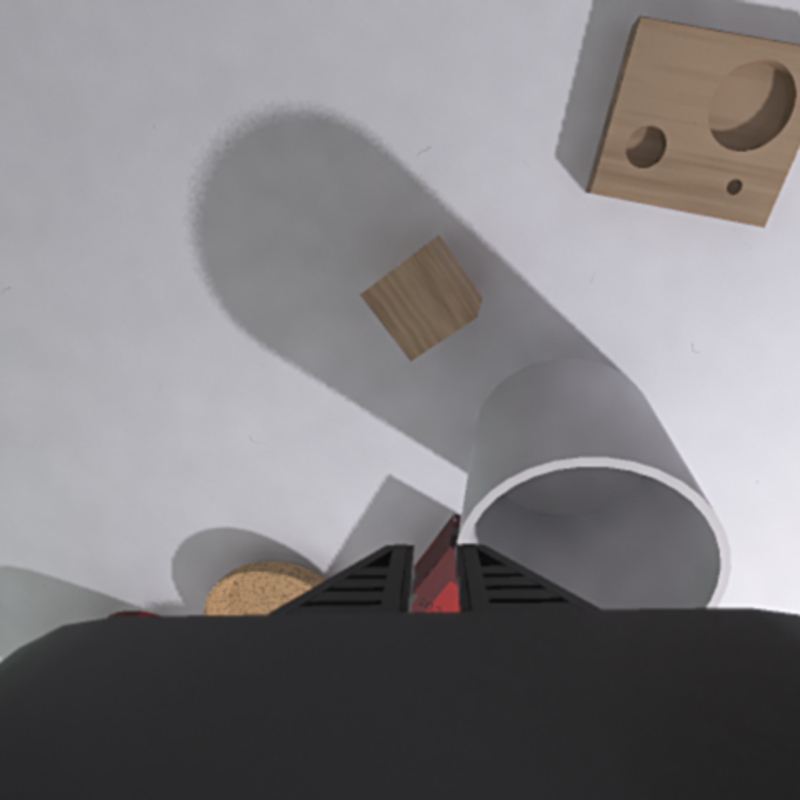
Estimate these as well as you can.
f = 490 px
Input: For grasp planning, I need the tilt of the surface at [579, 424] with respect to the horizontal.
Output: Around 90 deg
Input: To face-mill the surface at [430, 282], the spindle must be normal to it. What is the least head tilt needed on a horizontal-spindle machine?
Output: Around 90 deg
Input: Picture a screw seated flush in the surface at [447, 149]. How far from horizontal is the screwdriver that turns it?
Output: Around 90 deg
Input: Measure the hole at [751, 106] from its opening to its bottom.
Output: Around 6 mm
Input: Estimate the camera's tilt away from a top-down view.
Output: Around 27 deg
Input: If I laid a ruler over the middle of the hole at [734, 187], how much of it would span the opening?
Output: Around 5 mm
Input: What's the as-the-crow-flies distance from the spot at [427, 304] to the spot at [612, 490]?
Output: Around 133 mm
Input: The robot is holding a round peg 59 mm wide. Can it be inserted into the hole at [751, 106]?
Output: No
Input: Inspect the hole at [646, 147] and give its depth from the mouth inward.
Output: Around 6 mm
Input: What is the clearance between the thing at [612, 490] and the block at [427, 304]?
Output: Around 37 mm
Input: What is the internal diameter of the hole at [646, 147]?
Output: Around 14 mm
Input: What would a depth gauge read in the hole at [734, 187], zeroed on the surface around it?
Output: Around 3 mm
